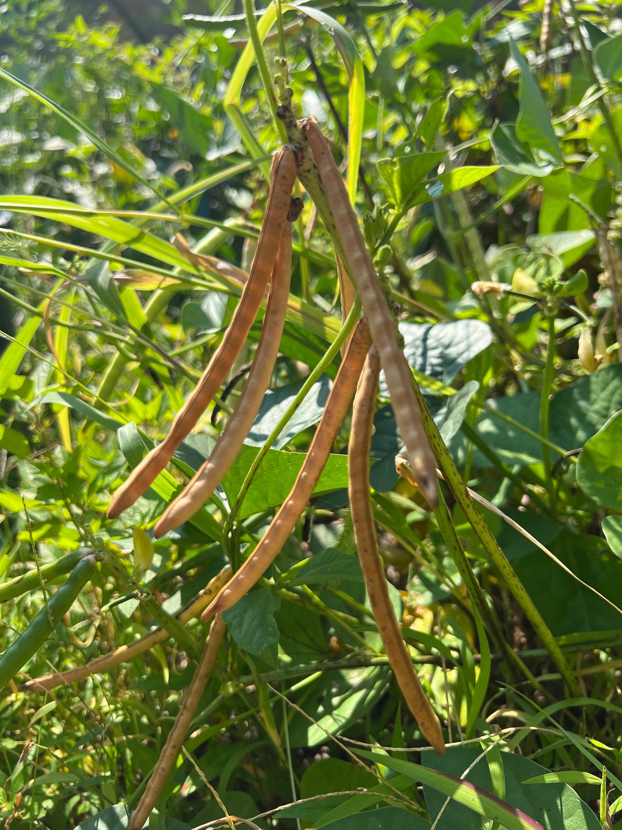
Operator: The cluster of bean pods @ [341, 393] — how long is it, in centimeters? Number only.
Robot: 22
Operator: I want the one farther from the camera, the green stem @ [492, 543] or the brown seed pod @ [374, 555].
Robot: green stem
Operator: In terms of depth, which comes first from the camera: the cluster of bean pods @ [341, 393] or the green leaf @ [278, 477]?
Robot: cluster of bean pods
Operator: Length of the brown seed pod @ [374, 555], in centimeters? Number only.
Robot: 14
